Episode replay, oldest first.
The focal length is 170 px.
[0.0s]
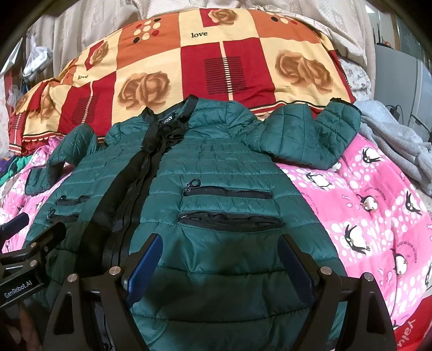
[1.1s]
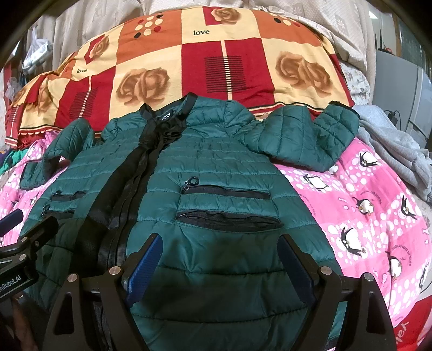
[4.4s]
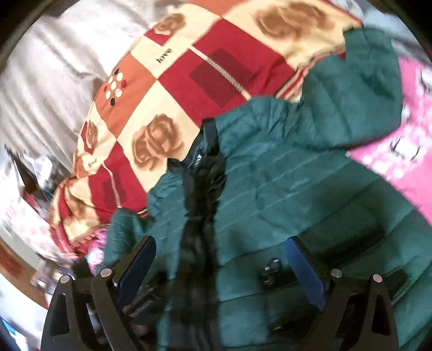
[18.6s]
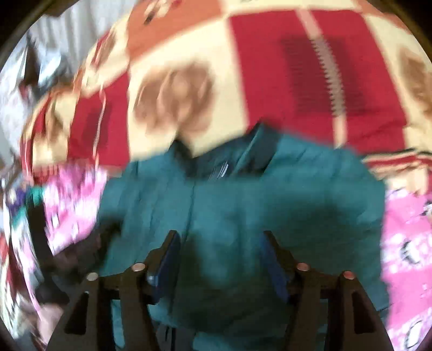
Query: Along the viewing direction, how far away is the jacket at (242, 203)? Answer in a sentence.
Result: The jacket at (242, 203) has a depth from the camera of 145 millimetres.
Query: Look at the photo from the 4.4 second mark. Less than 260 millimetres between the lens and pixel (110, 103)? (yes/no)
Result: No.
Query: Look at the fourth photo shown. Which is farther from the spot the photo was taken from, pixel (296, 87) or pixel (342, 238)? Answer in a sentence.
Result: Of the two, pixel (296, 87) and pixel (342, 238), the farther is pixel (296, 87).
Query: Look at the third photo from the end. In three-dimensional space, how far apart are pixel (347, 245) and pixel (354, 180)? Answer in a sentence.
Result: distance from pixel (347, 245) to pixel (354, 180) is roughly 180 millimetres
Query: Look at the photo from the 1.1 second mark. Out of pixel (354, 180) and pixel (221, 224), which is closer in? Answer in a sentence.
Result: Of the two, pixel (354, 180) and pixel (221, 224), the one nearest the camera is pixel (221, 224).
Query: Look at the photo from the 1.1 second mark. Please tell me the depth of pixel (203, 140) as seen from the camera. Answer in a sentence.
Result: The camera's distance to pixel (203, 140) comes out to 367 millimetres.
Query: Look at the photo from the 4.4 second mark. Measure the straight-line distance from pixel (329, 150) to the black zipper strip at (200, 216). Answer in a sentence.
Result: The black zipper strip at (200, 216) lies at a distance from pixel (329, 150) of about 214 millimetres.
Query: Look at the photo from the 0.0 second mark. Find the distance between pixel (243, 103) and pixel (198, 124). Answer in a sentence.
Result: Pixel (198, 124) lies at a distance from pixel (243, 103) of about 149 millimetres.
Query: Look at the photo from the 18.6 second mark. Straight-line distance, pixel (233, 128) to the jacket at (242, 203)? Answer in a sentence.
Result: The direct distance between pixel (233, 128) and the jacket at (242, 203) works out to 130 millimetres.
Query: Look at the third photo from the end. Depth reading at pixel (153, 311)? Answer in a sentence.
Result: Pixel (153, 311) has a depth from the camera of 100 millimetres.
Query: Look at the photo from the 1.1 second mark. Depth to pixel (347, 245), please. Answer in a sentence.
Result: From where the picture was taken, pixel (347, 245) is about 168 millimetres away.
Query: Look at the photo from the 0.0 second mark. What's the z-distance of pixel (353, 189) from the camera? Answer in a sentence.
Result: Relative to the camera, pixel (353, 189) sits at a depth of 259 millimetres.
